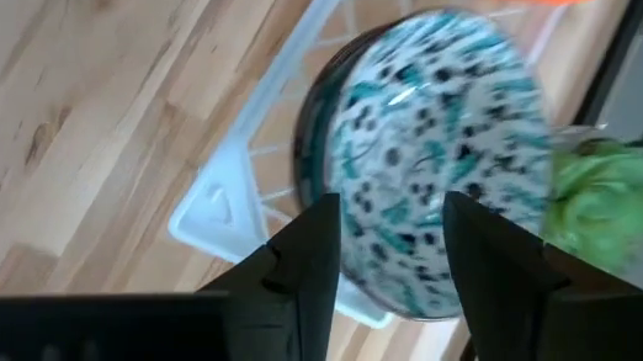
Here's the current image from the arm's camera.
Query: If the plant located at [604, 195] were knocked straight sideways toward the closer of the photo's left and right edges, which edge would it head for, left or right?
Result: Right.
Query: If the photo were rotated 180 degrees, which side would the plant located at [604, 195] end up on, left or right?
Result: Left.
